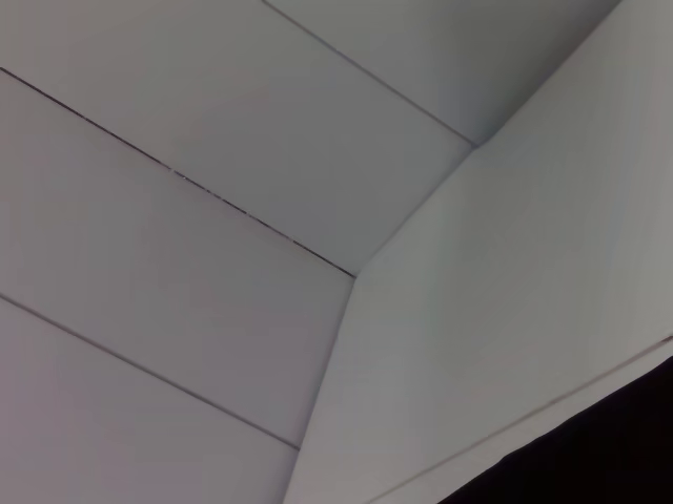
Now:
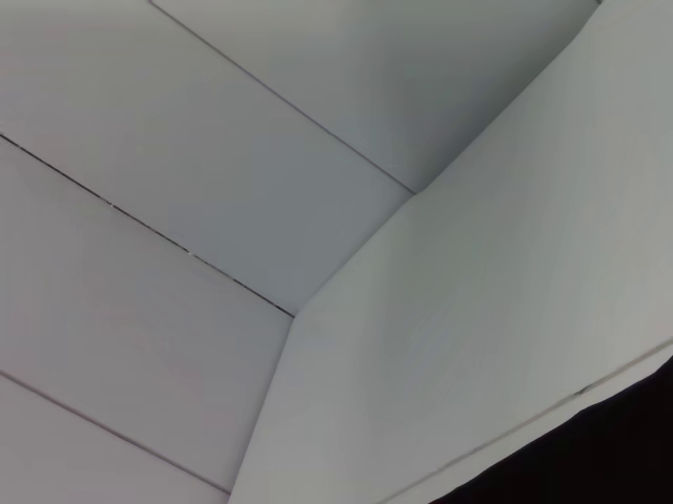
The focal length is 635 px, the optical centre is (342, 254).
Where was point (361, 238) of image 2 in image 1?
[421, 195]
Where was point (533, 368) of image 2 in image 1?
[615, 316]
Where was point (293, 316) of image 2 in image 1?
[355, 277]
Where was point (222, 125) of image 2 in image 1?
[278, 84]
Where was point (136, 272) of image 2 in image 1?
[199, 236]
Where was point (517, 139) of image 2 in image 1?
[589, 80]
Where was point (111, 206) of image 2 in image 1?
[173, 172]
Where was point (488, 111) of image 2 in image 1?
[555, 54]
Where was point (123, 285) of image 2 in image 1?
[188, 248]
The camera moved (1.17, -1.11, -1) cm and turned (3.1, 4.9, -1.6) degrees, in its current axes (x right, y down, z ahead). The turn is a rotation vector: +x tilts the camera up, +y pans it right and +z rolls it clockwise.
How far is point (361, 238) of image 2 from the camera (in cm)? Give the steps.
In image 1: (421, 195)
Lens distortion: small
With the camera's turn undone = (421, 195) rotated by (-3.1, -4.9, 1.6) degrees = (367, 231)
Parallax in y = 231 − 238 = -7 px, too small to triangulate
Depth by eye ≈ 115.9 cm
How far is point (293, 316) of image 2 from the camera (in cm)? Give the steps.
In image 1: (355, 277)
Lens distortion: small
With the camera's turn undone = (355, 277) rotated by (-3.1, -4.9, 1.6) degrees = (299, 311)
Parallax in x = 299 − 293 = 6 px, too small to triangulate
Depth by eye ≈ 129.9 cm
